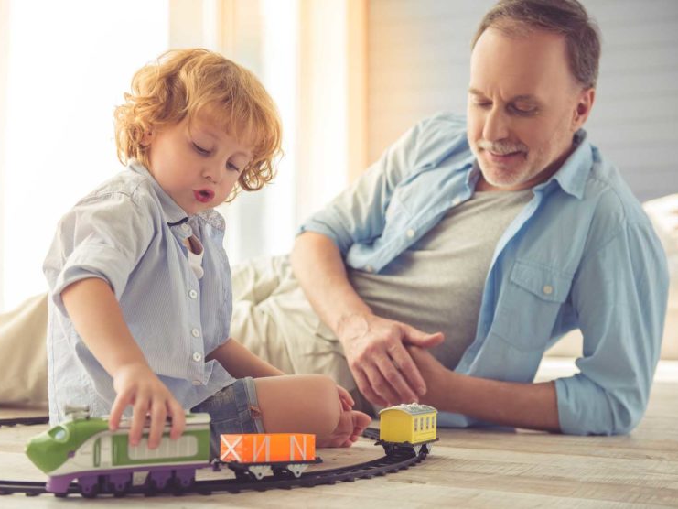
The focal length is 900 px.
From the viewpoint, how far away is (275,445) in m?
1.05

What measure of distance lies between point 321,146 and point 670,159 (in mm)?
1806

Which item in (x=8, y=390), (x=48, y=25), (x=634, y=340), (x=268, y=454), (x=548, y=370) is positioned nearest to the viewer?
(x=268, y=454)

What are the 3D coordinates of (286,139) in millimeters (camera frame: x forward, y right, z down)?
(4390, -255, -562)

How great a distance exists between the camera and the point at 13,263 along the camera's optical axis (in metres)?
2.40

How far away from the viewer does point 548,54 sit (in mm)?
1703

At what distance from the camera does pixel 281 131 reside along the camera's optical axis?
4.49 ft

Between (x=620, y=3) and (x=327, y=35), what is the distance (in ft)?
5.13

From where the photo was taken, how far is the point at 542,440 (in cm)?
159

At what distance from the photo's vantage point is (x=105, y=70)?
2705mm

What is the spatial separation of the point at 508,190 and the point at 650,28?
10.8ft

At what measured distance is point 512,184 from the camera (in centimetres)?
180

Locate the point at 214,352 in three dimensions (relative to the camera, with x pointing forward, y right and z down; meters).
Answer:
(1.44, -0.20, 0.16)

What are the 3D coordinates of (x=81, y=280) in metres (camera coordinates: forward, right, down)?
(1.02, -0.29, 0.03)

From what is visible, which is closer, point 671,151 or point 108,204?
point 108,204

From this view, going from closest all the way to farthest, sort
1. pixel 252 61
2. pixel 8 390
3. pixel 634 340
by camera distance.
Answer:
pixel 634 340, pixel 8 390, pixel 252 61

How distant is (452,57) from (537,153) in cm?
345

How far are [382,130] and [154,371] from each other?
4.12 metres

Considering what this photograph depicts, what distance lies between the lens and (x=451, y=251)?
6.01ft

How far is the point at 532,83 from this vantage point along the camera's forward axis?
1691 millimetres

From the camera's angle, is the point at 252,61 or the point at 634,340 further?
the point at 252,61

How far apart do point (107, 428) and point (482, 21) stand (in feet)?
3.96
